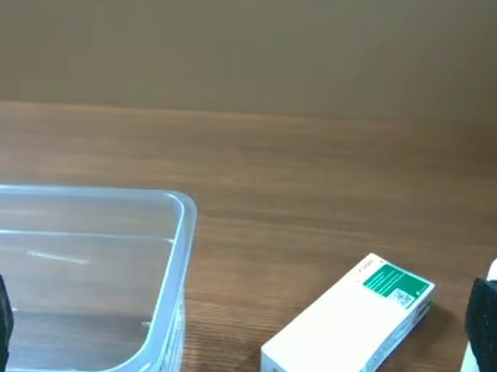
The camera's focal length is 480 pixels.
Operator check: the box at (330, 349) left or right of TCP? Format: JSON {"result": "right"}
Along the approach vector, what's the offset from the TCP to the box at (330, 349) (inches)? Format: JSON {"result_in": 4.9}
